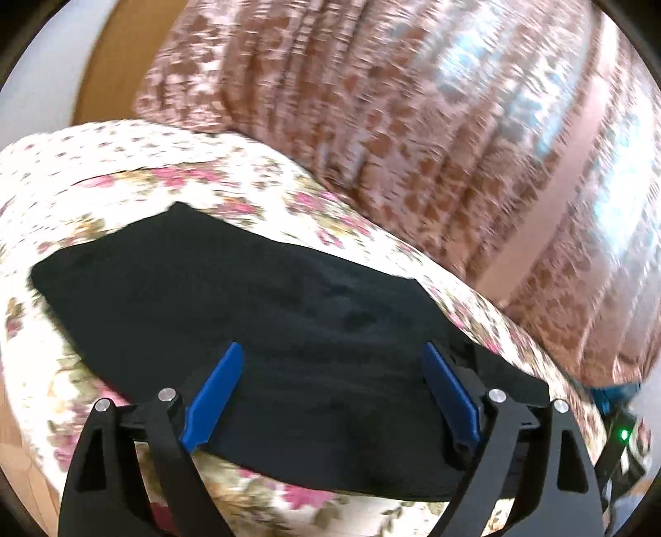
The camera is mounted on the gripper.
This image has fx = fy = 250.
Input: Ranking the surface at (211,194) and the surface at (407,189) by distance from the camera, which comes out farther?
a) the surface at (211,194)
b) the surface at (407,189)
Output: b)
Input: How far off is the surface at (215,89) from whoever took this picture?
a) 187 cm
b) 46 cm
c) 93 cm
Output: b)
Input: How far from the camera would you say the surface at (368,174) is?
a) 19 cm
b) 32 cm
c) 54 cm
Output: c)
